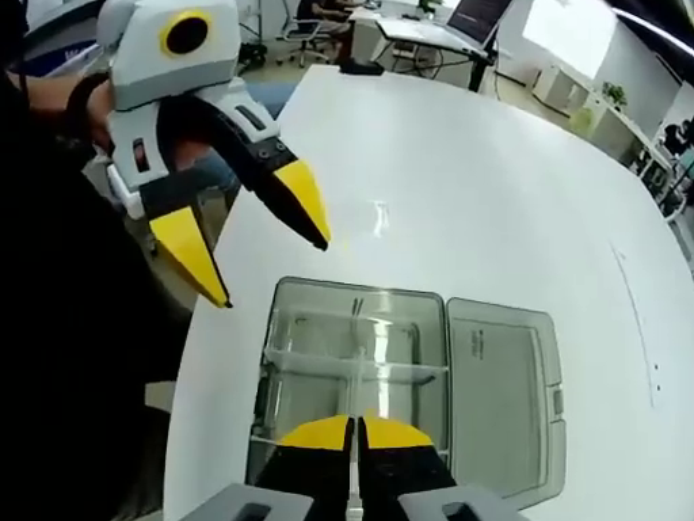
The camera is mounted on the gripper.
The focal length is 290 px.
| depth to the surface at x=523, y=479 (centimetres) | 14 |
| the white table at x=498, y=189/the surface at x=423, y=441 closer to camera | surface at x=423, y=441 |
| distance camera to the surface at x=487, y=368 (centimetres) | 19 |
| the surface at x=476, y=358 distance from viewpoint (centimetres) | 19 |
